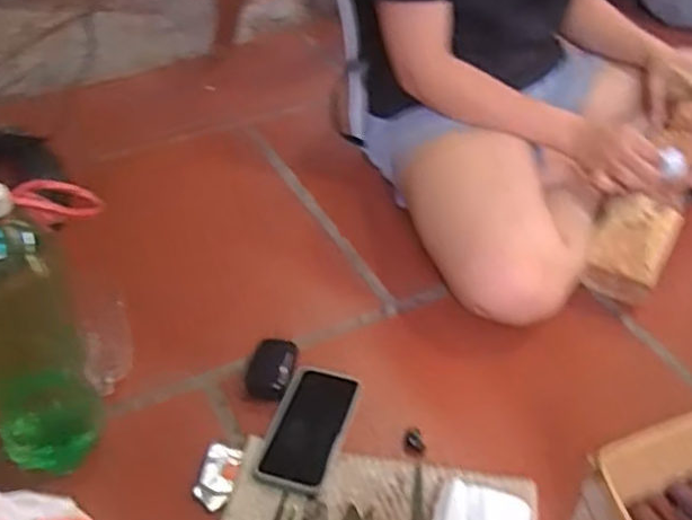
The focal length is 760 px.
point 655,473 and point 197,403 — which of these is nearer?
point 655,473

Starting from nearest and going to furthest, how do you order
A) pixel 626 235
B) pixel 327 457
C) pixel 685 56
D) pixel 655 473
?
pixel 655 473, pixel 327 457, pixel 626 235, pixel 685 56

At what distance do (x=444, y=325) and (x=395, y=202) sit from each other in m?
0.259

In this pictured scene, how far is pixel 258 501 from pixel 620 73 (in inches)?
31.64

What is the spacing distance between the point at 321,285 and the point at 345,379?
197mm

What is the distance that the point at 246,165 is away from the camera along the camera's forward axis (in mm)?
1187

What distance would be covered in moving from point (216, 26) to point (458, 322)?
858mm

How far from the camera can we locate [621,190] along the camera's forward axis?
0.940m

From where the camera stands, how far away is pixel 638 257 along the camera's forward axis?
37.07 inches

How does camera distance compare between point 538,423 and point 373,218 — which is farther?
point 373,218

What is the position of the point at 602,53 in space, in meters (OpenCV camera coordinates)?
(0.392, -0.315, 1.168)

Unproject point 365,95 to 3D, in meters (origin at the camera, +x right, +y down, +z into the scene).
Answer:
(0.030, -0.251, 1.160)

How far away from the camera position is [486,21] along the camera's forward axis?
1.035 meters

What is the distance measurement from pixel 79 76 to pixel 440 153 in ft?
2.368

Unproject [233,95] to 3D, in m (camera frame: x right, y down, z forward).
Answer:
(-0.202, -0.296, 1.363)

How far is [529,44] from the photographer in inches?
42.75

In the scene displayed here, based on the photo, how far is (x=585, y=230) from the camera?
3.186ft

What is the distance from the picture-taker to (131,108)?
52.37 inches

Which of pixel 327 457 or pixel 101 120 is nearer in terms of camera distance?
pixel 327 457

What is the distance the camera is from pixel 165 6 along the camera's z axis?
59.38 inches

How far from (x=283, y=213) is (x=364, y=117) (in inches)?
7.92

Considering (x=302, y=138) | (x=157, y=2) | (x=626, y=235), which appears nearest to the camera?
(x=626, y=235)

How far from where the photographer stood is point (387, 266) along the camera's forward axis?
3.501 ft
